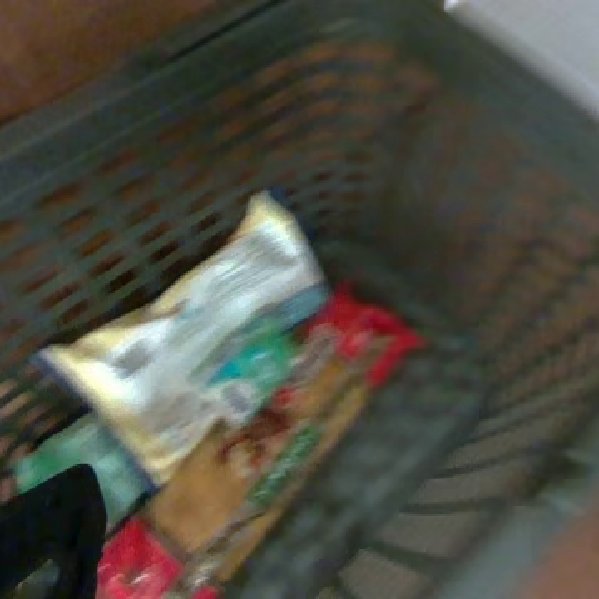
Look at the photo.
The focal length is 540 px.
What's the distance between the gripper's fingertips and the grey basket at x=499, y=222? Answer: 29 centimeters from the fingertips.
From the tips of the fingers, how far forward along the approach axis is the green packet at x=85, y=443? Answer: It's 24 centimeters.
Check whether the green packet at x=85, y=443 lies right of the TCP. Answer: no
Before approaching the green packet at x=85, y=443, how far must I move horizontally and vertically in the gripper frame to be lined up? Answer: It's 22 centimeters to the left and 20 centimeters down.
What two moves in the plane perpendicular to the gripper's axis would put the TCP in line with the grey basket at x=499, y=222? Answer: Aligning the claw with the grey basket at x=499, y=222 in the end effector's frame takes 8 centimeters to the right and 4 centimeters down.
